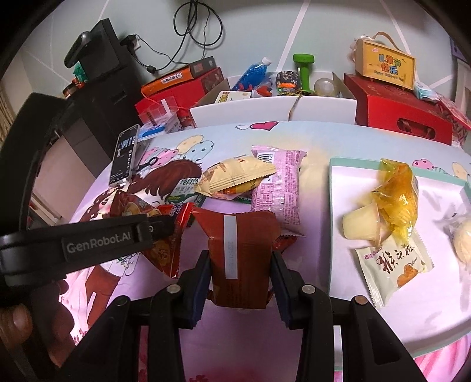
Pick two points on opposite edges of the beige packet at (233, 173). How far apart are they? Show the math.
True size ≈ 2.6 cm
Opposite edges: (228, 158), (237, 185)
Size in pixels = √((237 - 228)² + (185 - 158)²) = 28 px
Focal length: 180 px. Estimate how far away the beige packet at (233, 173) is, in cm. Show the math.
Depth = focal length · true size / size in pixels = 180 · 2.6 / 28 = 16.7 cm
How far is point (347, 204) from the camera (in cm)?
18.8
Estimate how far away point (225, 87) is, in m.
0.58
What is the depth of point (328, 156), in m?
0.24
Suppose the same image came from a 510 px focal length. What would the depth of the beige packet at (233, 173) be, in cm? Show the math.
Depth = focal length · true size / size in pixels = 510 · 2.6 / 28 = 47.4 cm
